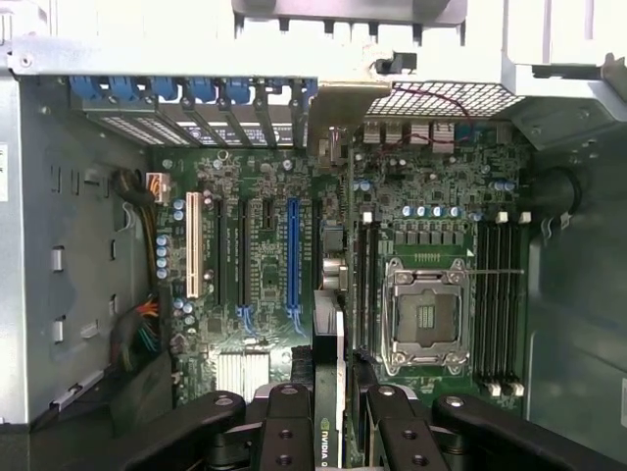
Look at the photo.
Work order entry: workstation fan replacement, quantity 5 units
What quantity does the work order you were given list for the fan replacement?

The work order lists a quantity of 5 units.

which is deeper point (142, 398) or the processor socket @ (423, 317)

processor socket @ (423, 317)

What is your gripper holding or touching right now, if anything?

My gripper is holding a graphics card marked NVIDIA.

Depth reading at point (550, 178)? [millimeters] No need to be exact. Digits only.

306

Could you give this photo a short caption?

Robot gripper working inside an open computer

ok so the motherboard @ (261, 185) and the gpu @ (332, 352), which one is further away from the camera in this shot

motherboard

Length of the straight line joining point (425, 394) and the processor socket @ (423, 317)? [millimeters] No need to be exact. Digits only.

70

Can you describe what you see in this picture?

I'm looking down into an open metal computer case with a green motherboard, several expansion and memory slots, a processor socket, and a black gripper holding a graphics card.

